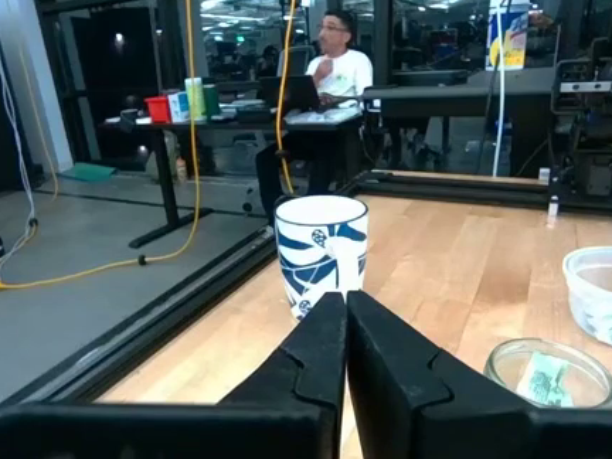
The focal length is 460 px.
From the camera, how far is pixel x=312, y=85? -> 2.34 m
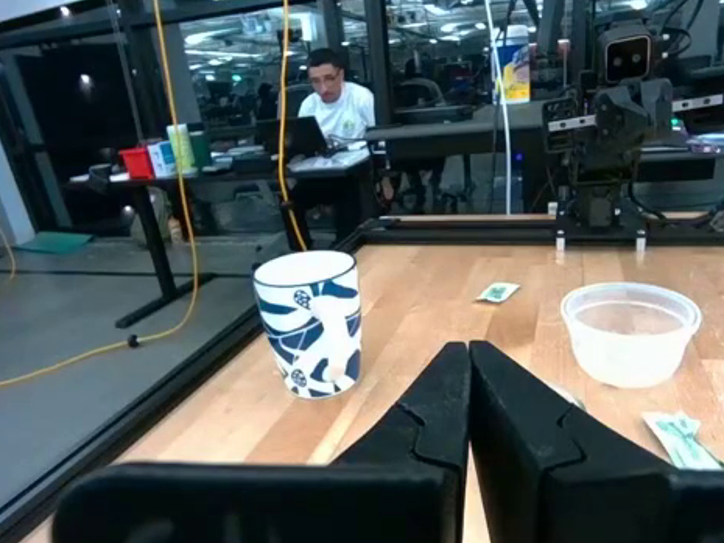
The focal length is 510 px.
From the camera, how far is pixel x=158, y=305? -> 2.97 m
